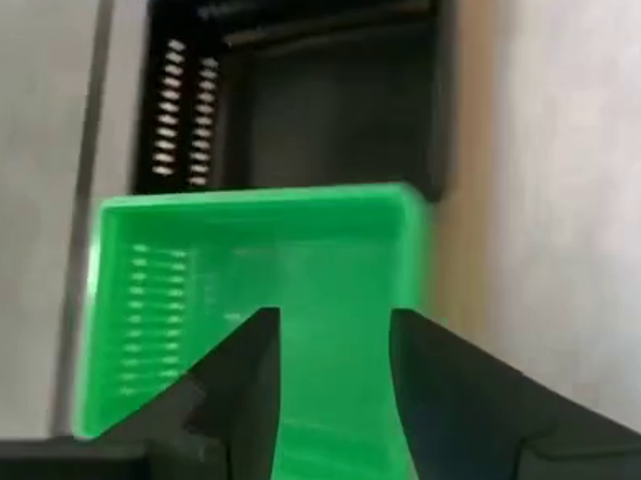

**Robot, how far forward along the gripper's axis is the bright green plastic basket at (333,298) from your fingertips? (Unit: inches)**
6.8 in

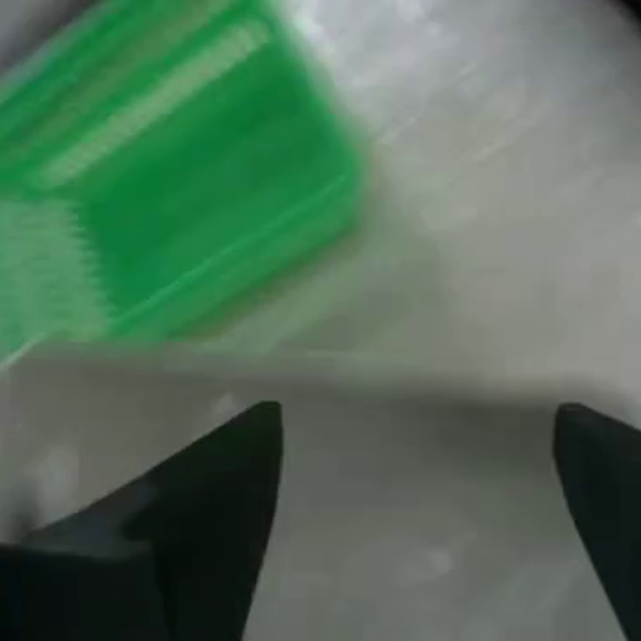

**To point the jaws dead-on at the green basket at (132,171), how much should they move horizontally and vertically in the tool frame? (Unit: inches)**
Left: 4.9 in, then up: 1.2 in

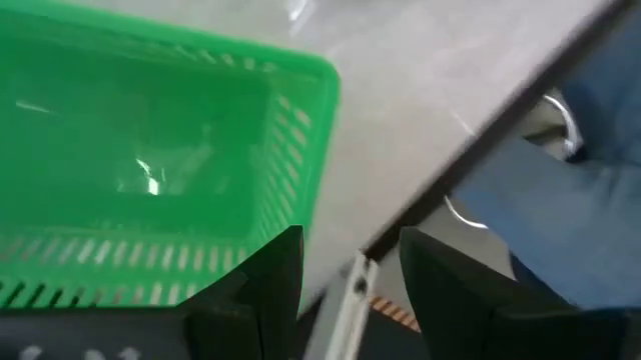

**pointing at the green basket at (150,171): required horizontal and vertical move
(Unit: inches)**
Left: 3.5 in, then up: 0.4 in

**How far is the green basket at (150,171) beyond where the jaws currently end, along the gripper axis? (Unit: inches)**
1.8 in

